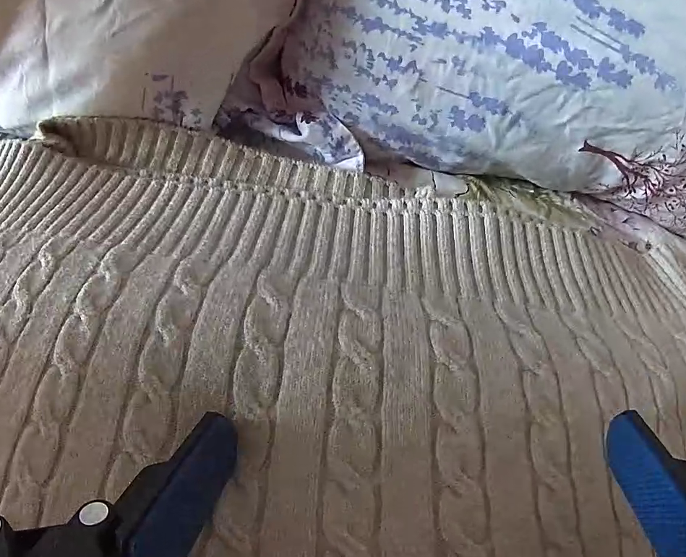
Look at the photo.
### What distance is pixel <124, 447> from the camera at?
Approximately 10.0 centimeters.

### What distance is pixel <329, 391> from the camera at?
Approximately 12.1 centimeters.

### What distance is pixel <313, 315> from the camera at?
Approximately 13.6 centimeters.

